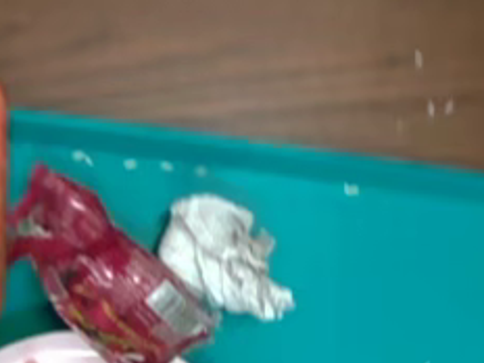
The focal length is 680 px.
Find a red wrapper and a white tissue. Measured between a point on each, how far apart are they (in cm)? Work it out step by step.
Red wrapper: at (119, 297), depth ≈ 35.9 cm
White tissue: at (213, 251), depth ≈ 35.3 cm
Offset in the image plane ≈ 5.6 cm
Depth offset = 35.9 - 35.3 = 0.6 cm
Straight-line distance = √(offset in the image plane² + depth offset²) = √(5.6² + 0.6²) = 5.6 cm
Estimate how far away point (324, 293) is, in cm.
40.6
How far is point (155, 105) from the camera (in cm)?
39.2
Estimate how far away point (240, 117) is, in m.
0.403
